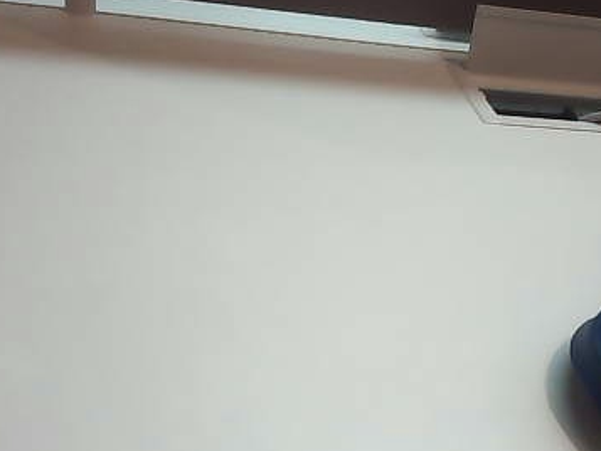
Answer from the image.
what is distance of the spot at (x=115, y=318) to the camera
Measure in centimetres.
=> 32.9
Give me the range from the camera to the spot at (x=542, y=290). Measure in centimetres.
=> 38.0
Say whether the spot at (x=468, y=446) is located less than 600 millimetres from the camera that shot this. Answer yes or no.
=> Yes.
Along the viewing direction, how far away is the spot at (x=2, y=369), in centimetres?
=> 29.7
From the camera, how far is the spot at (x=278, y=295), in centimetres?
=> 35.5
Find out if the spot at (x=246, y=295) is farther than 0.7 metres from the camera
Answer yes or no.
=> No.
